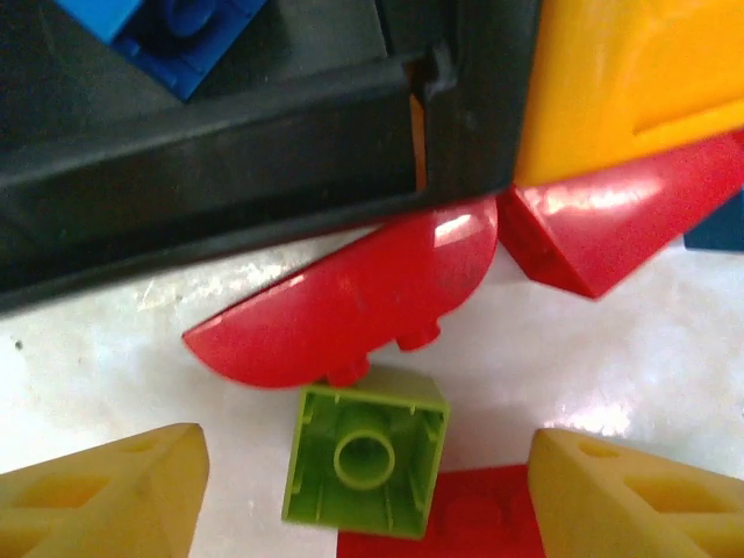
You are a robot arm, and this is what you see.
With the black bin located at [234, 141] as reference, camera depth of the upside-down lime green lego located at [363, 464]: farther.
The answer for where the blue lego located at [176, 29] is vertically in the image relative to the red curved lego located at [348, 308] is up.
The red curved lego located at [348, 308] is offset from the black bin located at [234, 141], in the camera's directions, by 15 mm to the right, 24 mm down and 22 mm forward.
Looking at the blue lego located at [176, 29], you'd find the gripper off to the right in this shot.
From the camera's view, relative to the upside-down lime green lego located at [363, 464], the blue lego located at [176, 29] is on the left.
For the upside-down lime green lego located at [363, 464] versus the black bin located at [234, 141] in the camera frame, the vertical direction is down.
